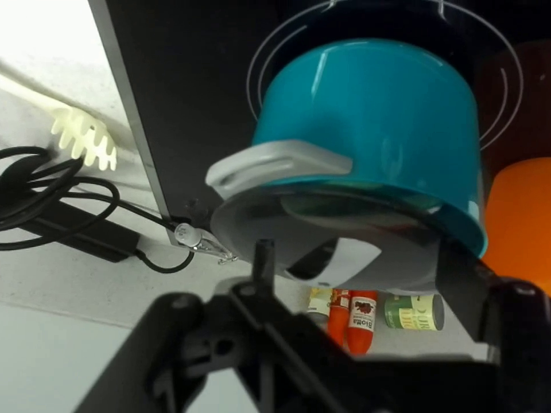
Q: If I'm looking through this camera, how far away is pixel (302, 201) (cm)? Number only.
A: 15.5
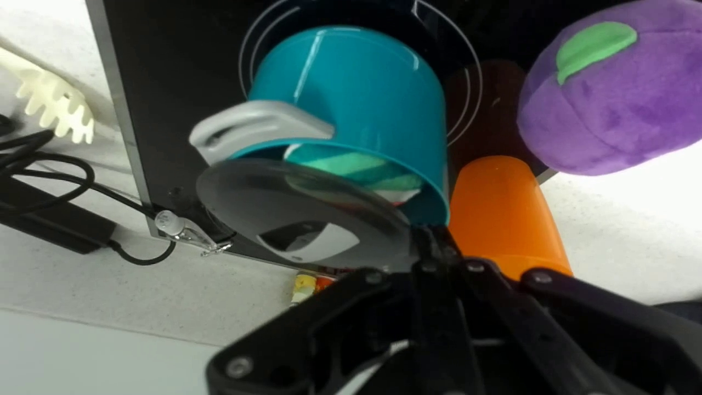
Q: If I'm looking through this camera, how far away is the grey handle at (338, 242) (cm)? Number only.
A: 19.1
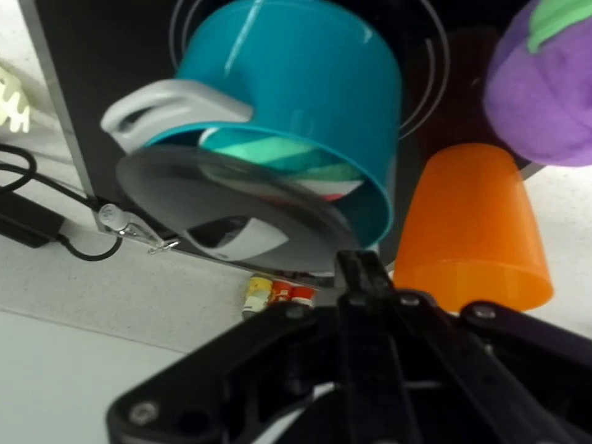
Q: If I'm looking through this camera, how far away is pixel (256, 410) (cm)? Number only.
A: 11.0
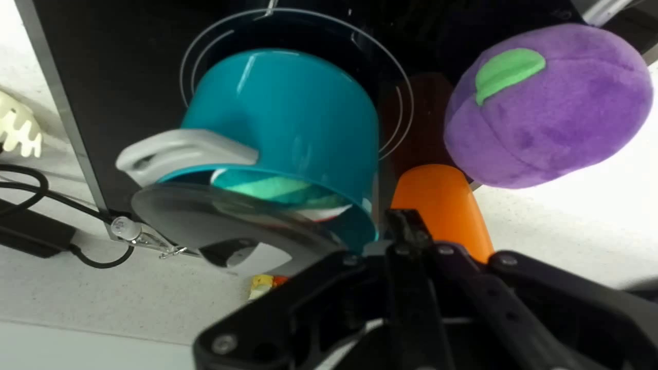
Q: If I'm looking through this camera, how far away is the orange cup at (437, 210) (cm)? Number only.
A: 23.5
